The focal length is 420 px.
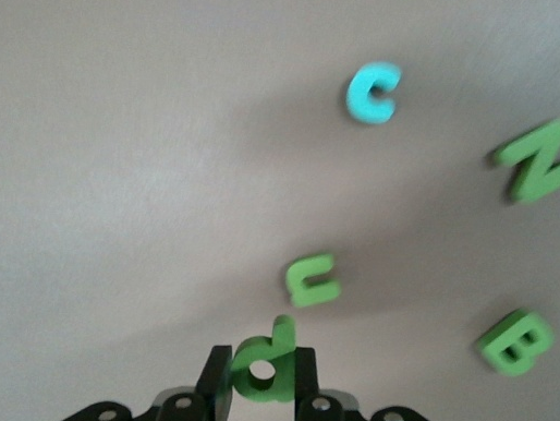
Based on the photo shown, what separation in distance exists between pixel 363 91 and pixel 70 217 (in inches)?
6.21

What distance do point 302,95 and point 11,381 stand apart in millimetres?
220

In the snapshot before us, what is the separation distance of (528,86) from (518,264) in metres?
0.087

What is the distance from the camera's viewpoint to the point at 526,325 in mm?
206

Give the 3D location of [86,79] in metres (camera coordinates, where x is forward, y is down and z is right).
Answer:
(0.206, -0.063, -0.093)

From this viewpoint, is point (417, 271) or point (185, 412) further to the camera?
point (417, 271)

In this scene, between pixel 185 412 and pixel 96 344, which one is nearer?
pixel 185 412

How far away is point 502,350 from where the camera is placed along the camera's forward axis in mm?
212

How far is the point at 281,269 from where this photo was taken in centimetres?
21.6

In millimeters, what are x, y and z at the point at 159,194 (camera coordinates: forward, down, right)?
(212, -8, -60)

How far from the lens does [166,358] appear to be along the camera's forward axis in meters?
0.226

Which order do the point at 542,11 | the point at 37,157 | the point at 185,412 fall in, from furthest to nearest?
the point at 37,157
the point at 542,11
the point at 185,412

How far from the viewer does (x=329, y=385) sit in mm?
224

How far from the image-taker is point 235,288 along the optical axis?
218mm

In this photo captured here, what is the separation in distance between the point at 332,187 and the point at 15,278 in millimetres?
172

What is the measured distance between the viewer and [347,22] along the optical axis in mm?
196

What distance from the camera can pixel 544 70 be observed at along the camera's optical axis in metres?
0.195

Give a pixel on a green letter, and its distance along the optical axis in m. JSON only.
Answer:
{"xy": [280, 339], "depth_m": 0.151}
